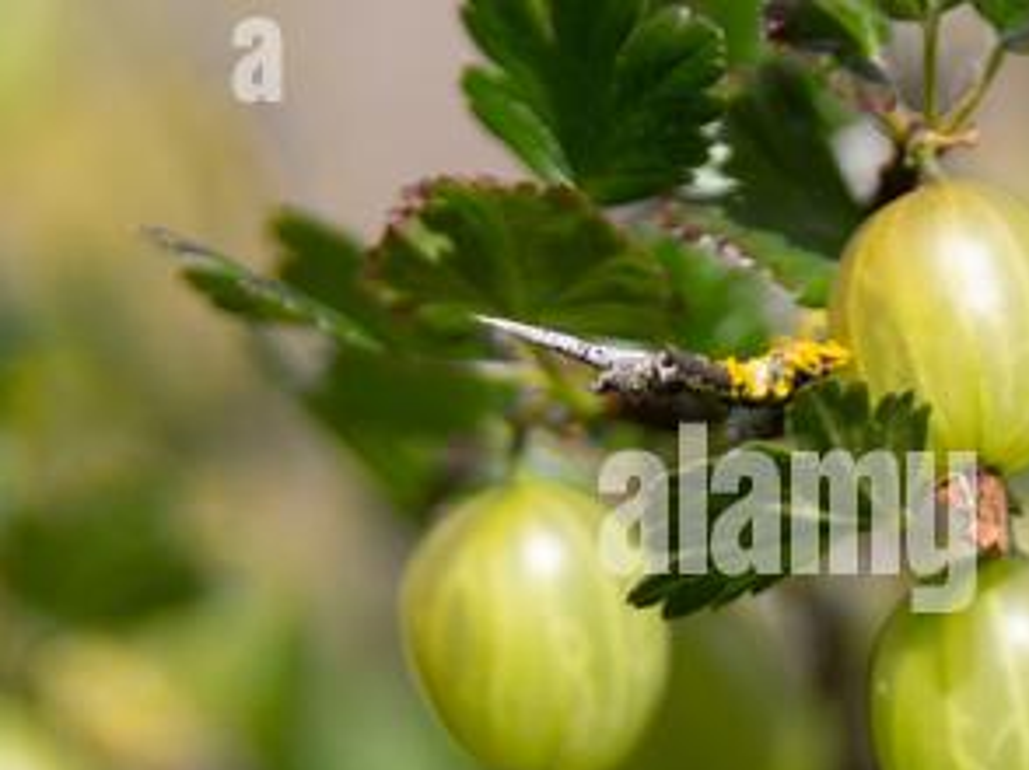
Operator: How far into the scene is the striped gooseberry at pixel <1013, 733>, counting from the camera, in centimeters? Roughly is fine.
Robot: 23
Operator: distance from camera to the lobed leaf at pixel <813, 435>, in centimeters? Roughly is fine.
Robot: 22
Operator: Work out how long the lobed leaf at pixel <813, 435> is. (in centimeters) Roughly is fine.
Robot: 2
